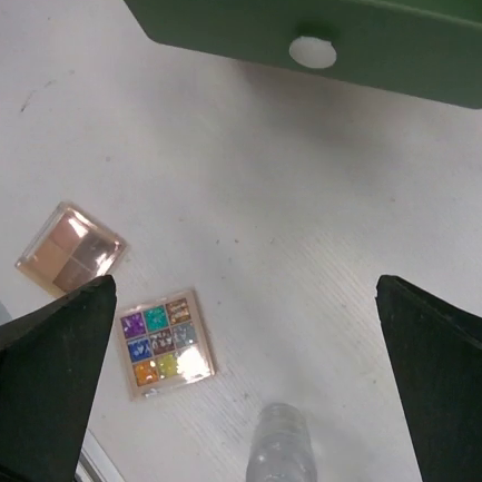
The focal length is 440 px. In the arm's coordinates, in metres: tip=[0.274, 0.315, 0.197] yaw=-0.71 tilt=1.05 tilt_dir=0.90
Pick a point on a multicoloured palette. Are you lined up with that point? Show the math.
Multicoloured palette: pixel (164, 342)
Where the gripper would land, going straight down: (264, 299)
Gap right in the image ≈ -0.080 m
Gap up in the image ≈ -0.032 m
Image right, in the arm's axes = (cos(yaw), sin(yaw)) = (cos(-0.71), sin(-0.71)) = (0.758, -0.652)
Image up, in the arm's axes = (-sin(yaw), cos(yaw)) = (0.652, 0.758)
Move = gap right × image right + gap up × image up = -0.080 × (0.758, -0.652) + (-0.032) × (0.652, 0.758) = (-0.082, 0.028) m
New position = tip + move = (0.274, 0.315) + (-0.082, 0.028) = (0.192, 0.343) m
Distance to move = √((-0.082)² + 0.028²) = 0.087 m
Lined up (within 0.02 m)? 0.087 ≥ 0.02, so no
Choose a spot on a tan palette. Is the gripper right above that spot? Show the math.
Tan palette: pixel (68, 249)
Where the gripper would land, going straight down: (264, 299)
Gap right in the image ≈ -0.165 m
Gap up in the image ≈ 0.043 m
Image right, in the arm's axes = (cos(yaw), sin(yaw)) = (cos(-0.71), sin(-0.71)) = (0.758, -0.652)
Image up, in the arm's axes = (-sin(yaw), cos(yaw)) = (0.652, 0.758)
Move = gap right × image right + gap up × image up = -0.165 × (0.758, -0.652) + 0.043 × (0.652, 0.758) = (-0.097, 0.140) m
New position = tip + move = (0.274, 0.315) + (-0.097, 0.140) = (0.177, 0.455) m
Distance to move = √((-0.097)² + 0.140²) = 0.170 m
Lined up (within 0.02 m)? 0.170 ≥ 0.02, so no
